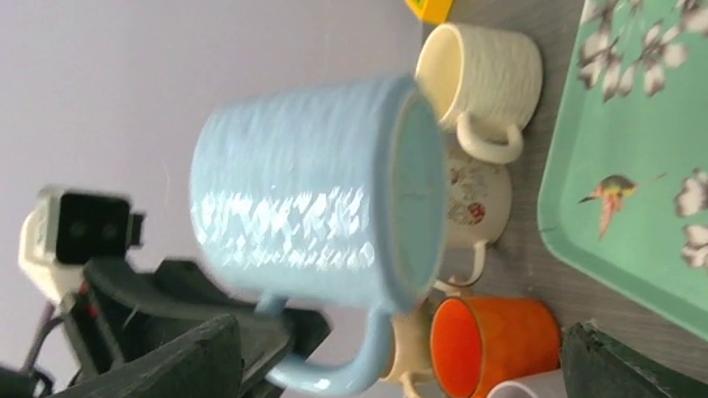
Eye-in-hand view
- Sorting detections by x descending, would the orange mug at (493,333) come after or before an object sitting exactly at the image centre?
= before
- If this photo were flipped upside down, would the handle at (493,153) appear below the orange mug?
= yes
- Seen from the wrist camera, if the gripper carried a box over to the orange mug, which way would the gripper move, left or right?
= right
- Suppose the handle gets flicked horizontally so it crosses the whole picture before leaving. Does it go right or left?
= left
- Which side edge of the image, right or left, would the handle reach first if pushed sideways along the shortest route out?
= right
